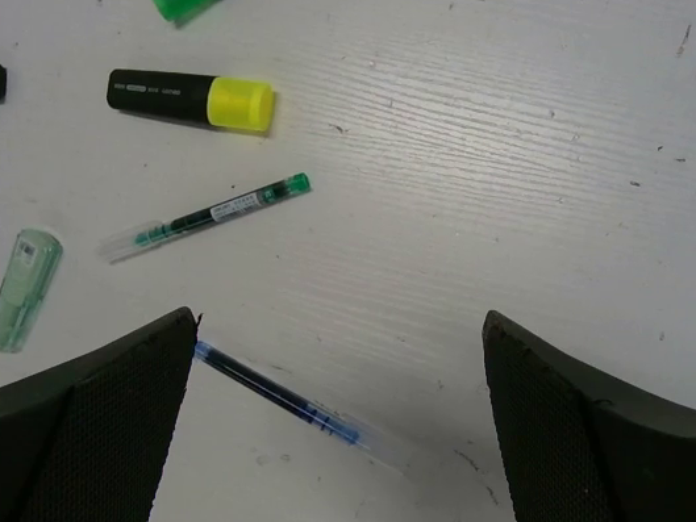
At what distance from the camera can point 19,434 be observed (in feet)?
0.242

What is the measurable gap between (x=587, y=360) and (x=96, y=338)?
0.290 metres

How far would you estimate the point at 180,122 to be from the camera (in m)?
0.309

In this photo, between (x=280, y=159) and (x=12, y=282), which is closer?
(x=280, y=159)

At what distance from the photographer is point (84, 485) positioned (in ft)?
0.299

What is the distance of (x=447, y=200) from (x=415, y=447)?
0.133 metres

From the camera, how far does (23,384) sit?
3.63 inches

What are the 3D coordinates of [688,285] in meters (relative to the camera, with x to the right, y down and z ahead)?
(0.160, 0.012, 0.236)

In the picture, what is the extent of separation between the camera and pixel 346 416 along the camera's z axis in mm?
285

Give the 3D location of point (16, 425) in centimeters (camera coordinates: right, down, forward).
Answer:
(-4.7, 2.3, 7.4)

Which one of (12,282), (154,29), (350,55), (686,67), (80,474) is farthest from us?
(12,282)

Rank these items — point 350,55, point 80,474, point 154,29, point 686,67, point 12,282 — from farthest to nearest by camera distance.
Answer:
1. point 12,282
2. point 154,29
3. point 350,55
4. point 686,67
5. point 80,474

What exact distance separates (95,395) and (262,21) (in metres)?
0.255

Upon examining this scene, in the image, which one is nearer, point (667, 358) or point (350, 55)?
point (667, 358)

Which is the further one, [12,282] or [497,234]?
[12,282]

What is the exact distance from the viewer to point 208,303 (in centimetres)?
30.7

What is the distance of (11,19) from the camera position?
1.125 feet

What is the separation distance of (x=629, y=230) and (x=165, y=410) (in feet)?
0.722

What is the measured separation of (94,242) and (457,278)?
22.8 cm

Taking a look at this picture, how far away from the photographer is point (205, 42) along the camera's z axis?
30.3 cm

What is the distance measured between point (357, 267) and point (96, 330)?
0.582 ft

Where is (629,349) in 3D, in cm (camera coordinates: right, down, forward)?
(13.6, 4.3, 24.4)

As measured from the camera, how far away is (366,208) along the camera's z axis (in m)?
0.279
